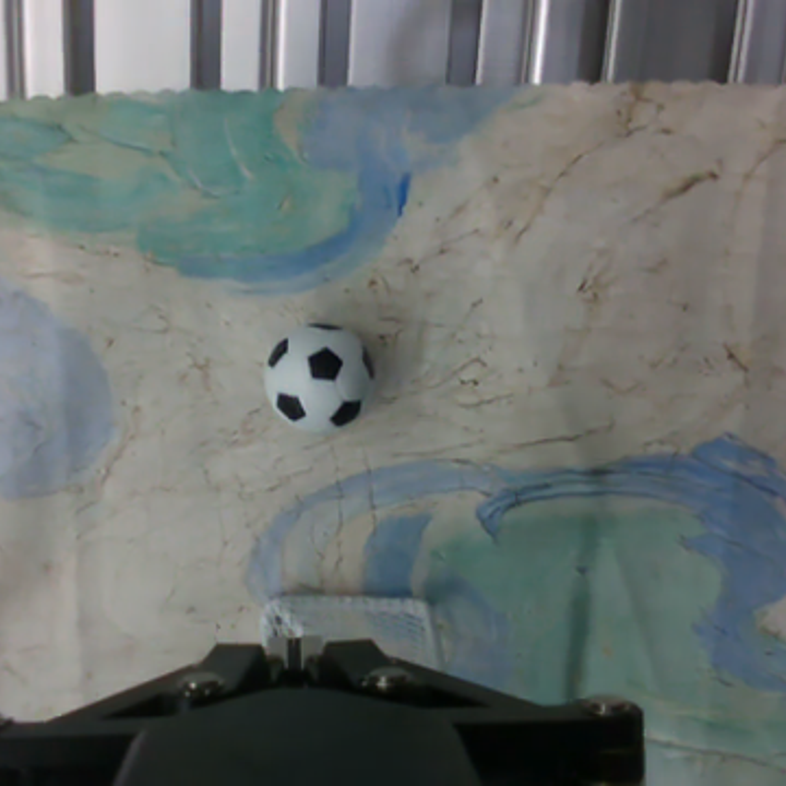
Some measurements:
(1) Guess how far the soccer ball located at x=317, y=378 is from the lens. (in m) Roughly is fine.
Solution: 0.29 m.
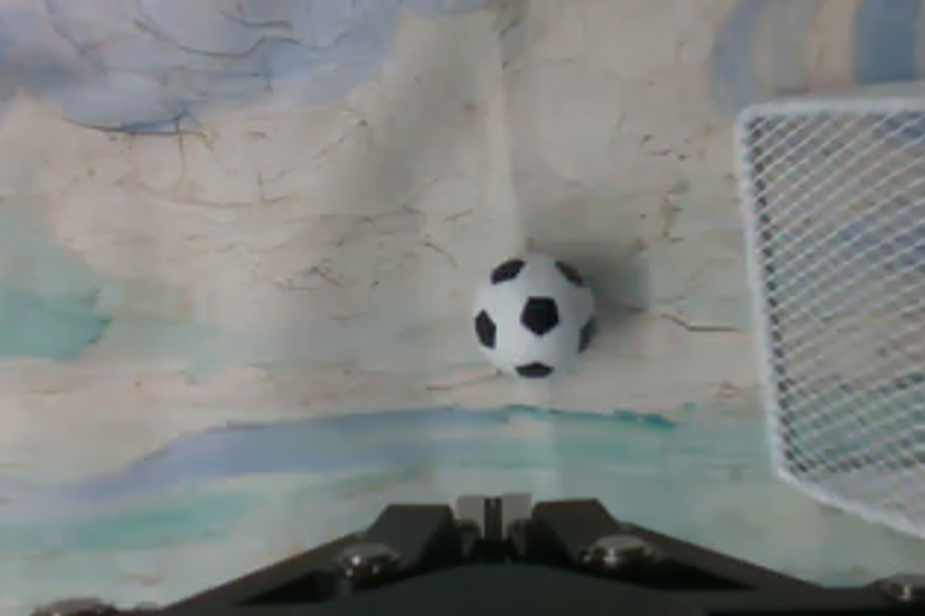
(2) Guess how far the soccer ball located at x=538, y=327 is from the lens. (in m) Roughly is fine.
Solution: 0.36 m.
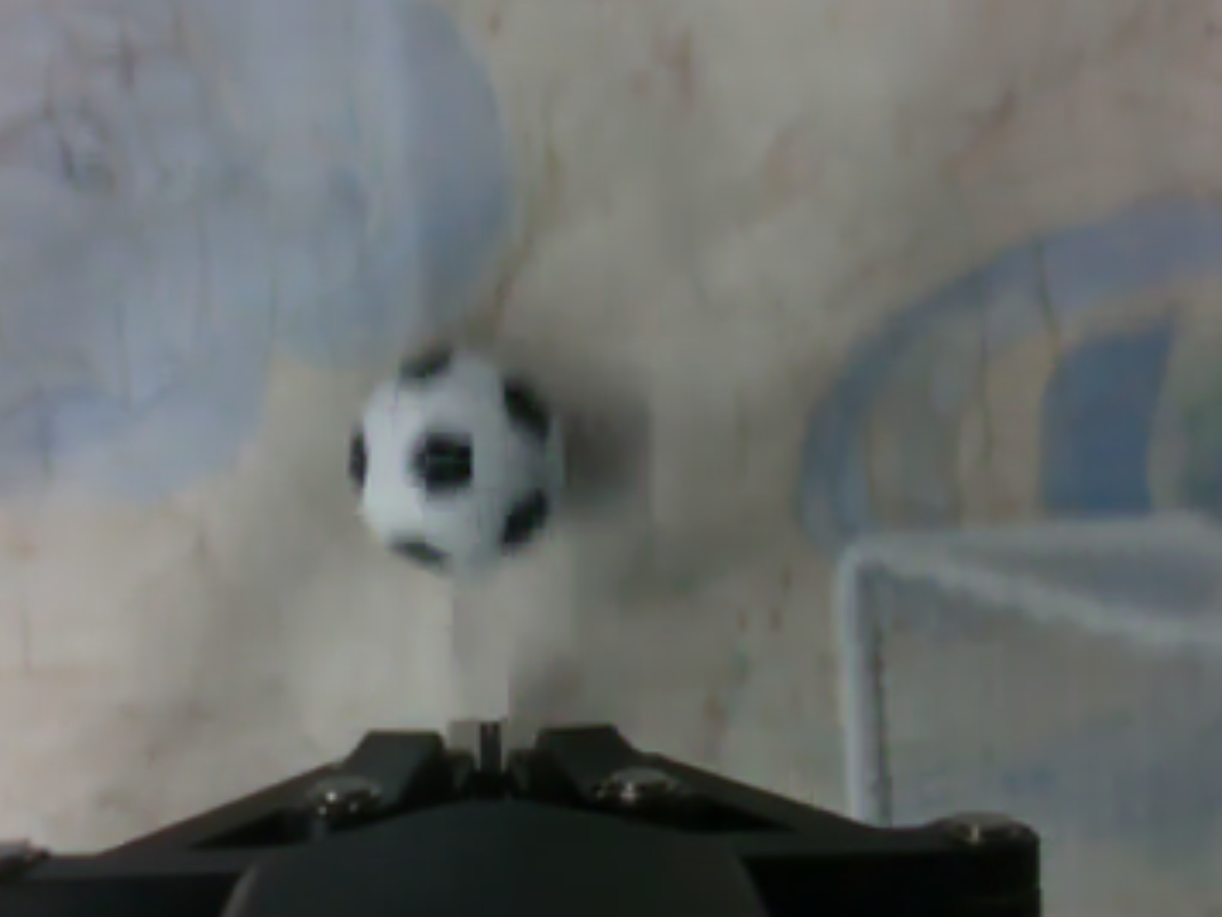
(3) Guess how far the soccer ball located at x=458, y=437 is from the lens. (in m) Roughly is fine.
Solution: 0.27 m.
